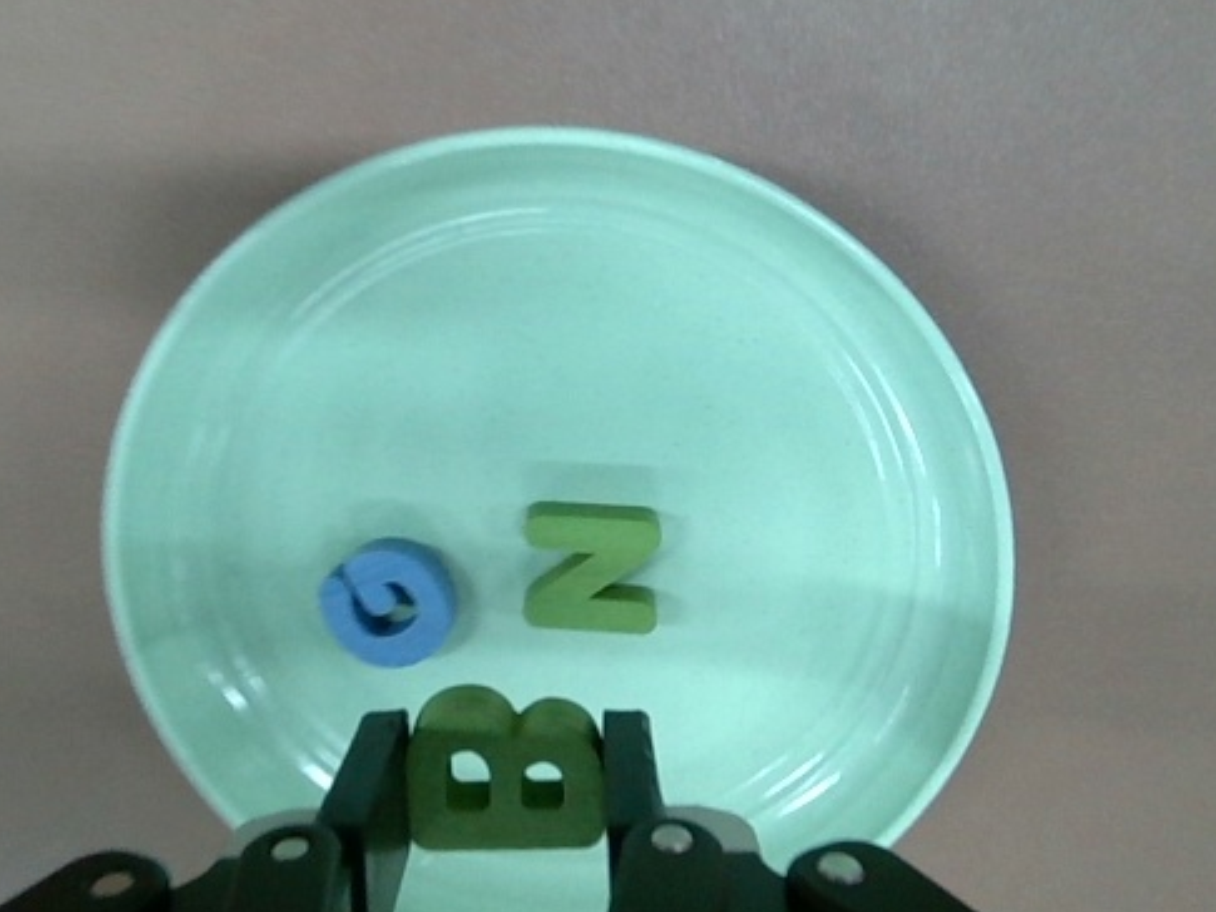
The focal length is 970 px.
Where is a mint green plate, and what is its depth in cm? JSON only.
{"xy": [487, 324], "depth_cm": 21.8}
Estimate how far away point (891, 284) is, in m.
0.186
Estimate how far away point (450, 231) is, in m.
0.211
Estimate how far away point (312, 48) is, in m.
0.209
